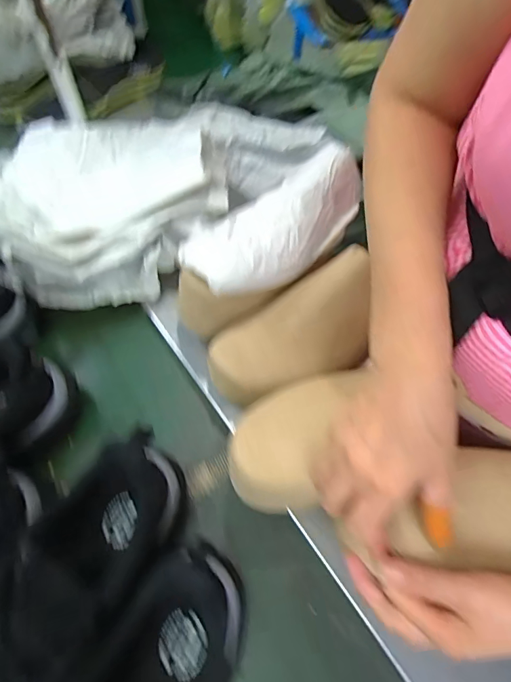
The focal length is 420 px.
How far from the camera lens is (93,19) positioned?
80.2 centimetres

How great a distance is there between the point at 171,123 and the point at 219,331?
44.5 cm

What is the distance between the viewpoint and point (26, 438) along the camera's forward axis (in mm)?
442

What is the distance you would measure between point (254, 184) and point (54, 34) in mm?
451

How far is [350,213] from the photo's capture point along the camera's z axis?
0.508 m

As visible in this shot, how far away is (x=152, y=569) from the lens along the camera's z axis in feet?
1.229

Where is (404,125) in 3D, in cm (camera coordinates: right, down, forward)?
(9.9, -14.3, 28.2)

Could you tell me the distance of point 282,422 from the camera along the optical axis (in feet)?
1.278

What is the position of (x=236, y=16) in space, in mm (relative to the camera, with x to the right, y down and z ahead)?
(-95, -1648, 2150)

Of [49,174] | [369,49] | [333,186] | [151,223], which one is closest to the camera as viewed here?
[333,186]

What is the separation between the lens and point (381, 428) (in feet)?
0.895

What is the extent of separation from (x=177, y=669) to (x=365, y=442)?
0.254 metres

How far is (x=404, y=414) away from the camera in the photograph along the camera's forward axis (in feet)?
0.884

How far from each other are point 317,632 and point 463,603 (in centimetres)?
16.5

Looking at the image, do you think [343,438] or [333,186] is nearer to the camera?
[343,438]

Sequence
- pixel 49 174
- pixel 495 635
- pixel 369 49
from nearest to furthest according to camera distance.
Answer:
pixel 495 635, pixel 49 174, pixel 369 49

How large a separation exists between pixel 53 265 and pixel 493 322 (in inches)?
18.97

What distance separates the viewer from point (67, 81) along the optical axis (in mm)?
720

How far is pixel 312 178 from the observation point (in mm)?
475

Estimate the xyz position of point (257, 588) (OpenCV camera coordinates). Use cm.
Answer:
(0.2, 23.6, 40.5)

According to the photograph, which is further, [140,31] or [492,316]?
[140,31]

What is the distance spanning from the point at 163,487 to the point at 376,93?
38.1cm
